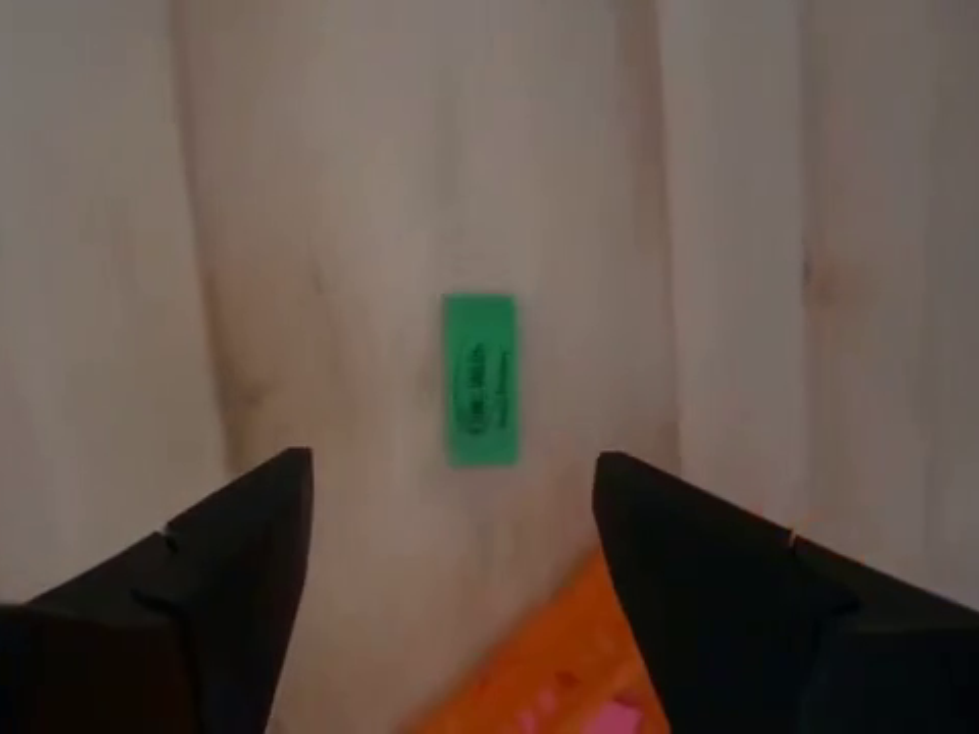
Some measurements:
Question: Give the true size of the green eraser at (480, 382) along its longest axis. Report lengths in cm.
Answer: approx. 5 centimetres

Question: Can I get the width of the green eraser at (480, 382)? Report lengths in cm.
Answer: approx. 2 centimetres

